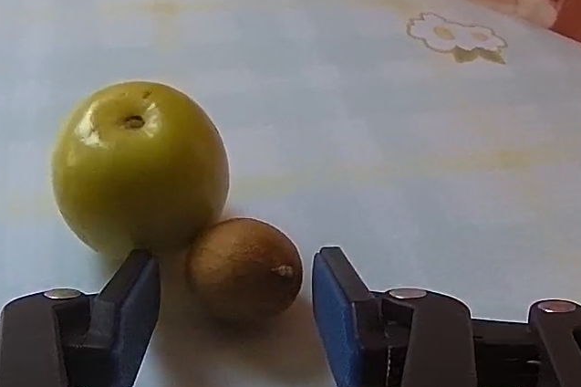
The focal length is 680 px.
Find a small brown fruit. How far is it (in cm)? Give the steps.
Pixel: (243, 269)
Edge pixels: (218, 222), (272, 318)
Size in pixels = √((272 - 218)² + (318 - 222)²) = 110 px
True size ≈ 2.7 cm
Distance = focal length × true size / size in pixels = 680 × 2.7 / 110 = 16.7 cm
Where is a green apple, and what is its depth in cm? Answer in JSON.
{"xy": [140, 166], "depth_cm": 16.3}
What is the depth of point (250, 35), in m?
0.28
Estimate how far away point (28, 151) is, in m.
0.22
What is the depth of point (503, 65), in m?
0.28
